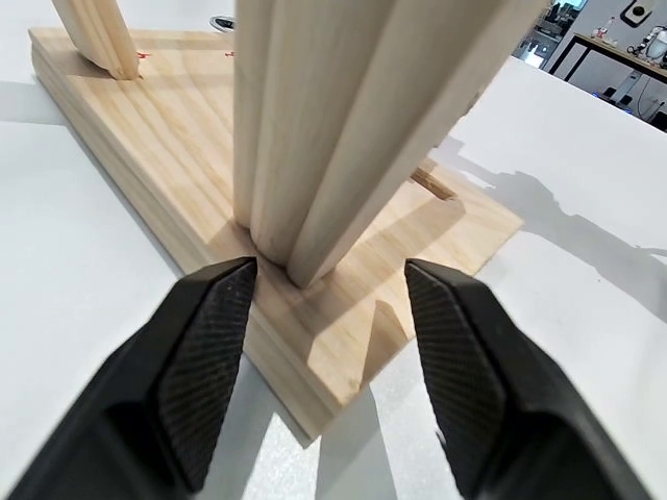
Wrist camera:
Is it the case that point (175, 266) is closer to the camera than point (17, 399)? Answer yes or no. no
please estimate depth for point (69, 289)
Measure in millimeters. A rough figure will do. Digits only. 116
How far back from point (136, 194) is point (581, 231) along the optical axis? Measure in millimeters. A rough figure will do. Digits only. 115
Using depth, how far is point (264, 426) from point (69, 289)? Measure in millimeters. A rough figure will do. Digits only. 87
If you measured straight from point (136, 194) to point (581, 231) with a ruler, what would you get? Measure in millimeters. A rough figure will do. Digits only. 310
